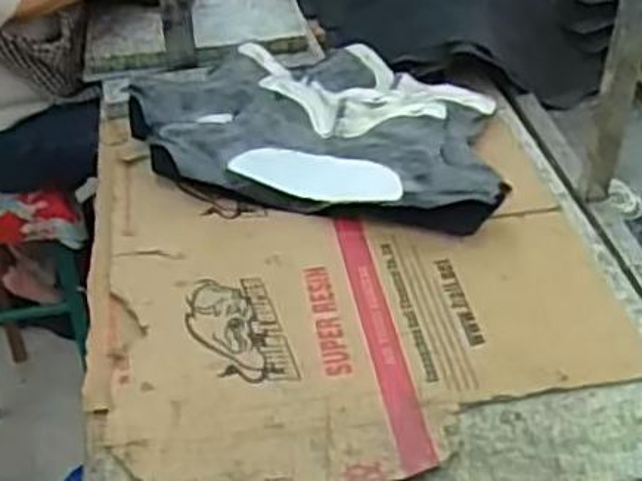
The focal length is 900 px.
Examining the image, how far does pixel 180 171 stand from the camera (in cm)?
98.0

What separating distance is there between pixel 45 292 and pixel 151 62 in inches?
26.36

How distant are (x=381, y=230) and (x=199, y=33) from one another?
0.479 m

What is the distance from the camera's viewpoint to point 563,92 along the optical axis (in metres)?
1.173

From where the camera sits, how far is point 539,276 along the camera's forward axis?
882 millimetres

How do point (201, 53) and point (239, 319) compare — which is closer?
point (239, 319)

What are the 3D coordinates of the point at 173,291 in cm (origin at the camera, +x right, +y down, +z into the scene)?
(-14.2, 4.9, 86.8)

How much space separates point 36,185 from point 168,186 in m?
0.533

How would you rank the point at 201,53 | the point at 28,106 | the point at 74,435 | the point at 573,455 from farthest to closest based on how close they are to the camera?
the point at 74,435
the point at 28,106
the point at 201,53
the point at 573,455

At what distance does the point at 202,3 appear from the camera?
1249 millimetres

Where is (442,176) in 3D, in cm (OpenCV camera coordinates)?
(12.5, -6.7, 94.3)

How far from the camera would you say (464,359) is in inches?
31.28

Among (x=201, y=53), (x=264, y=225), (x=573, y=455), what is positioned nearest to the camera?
(x=573, y=455)

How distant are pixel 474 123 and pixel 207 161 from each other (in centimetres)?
31.8

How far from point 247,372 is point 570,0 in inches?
28.35

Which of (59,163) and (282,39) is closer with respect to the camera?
(282,39)

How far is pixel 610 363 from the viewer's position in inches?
31.00

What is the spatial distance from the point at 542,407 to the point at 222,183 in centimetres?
41.4

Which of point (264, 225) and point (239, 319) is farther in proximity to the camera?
point (264, 225)

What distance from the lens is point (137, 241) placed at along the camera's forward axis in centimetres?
92.4

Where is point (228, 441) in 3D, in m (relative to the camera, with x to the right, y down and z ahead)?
(-0.075, 0.163, 0.729)

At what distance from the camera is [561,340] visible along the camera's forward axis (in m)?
0.815

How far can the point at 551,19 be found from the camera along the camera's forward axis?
3.842 feet
